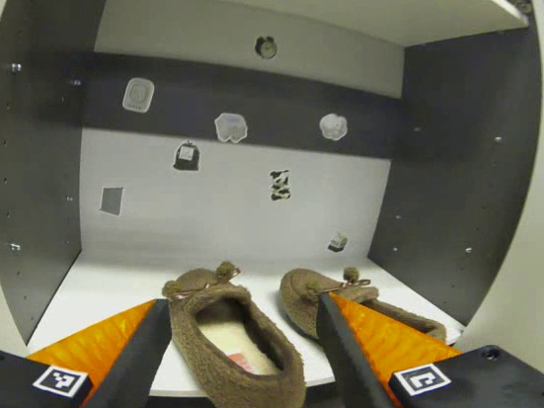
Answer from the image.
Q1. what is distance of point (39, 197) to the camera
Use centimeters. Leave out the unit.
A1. 24.8

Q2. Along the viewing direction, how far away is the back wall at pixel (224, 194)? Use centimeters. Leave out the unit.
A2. 47.1

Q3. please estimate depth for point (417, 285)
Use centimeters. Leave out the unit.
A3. 47.1

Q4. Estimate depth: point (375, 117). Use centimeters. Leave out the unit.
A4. 48.2

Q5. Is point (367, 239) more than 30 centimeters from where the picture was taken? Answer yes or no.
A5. yes

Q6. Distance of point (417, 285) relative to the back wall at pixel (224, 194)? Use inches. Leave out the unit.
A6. 14.1

